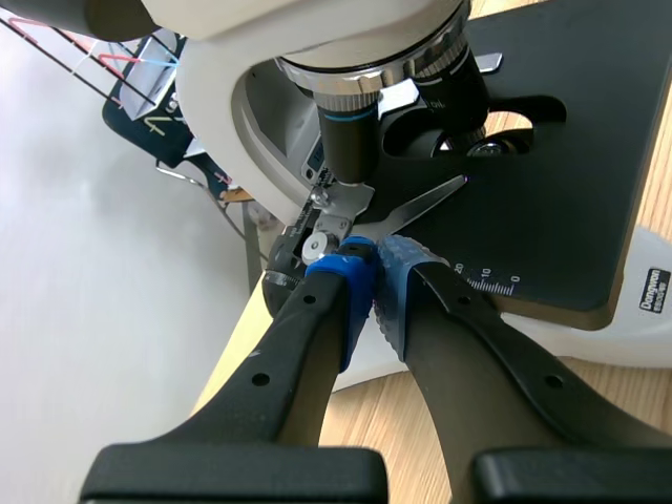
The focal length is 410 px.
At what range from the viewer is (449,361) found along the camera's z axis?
0.304ft

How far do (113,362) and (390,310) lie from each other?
1.067 meters

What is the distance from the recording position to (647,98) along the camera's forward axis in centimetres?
13.0

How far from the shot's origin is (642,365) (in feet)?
0.760

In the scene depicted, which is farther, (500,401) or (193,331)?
(193,331)

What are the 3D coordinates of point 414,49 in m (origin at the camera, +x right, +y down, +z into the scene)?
(0.020, -0.057, 0.111)

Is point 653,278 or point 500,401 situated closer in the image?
point 500,401

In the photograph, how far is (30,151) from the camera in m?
1.019

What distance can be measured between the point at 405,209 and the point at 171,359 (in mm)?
1118

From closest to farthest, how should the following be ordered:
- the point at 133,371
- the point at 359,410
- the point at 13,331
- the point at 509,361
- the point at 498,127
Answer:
the point at 509,361, the point at 359,410, the point at 498,127, the point at 13,331, the point at 133,371

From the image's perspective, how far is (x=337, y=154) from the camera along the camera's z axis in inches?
5.92

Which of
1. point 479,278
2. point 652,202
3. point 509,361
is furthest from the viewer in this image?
point 652,202

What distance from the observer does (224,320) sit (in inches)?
52.63

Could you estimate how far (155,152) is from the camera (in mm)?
1097

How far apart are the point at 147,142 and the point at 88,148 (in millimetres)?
221

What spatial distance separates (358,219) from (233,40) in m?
0.085

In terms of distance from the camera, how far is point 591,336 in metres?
0.217

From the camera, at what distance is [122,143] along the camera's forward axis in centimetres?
124.5

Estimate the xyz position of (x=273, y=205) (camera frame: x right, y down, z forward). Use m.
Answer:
(-0.035, -0.029, 0.218)

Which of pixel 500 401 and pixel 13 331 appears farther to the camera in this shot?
pixel 13 331

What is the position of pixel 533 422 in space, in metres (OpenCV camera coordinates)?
(0.031, 0.026, 0.064)

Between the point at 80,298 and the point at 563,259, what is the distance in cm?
111.5

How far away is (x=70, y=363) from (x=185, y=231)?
0.538 meters
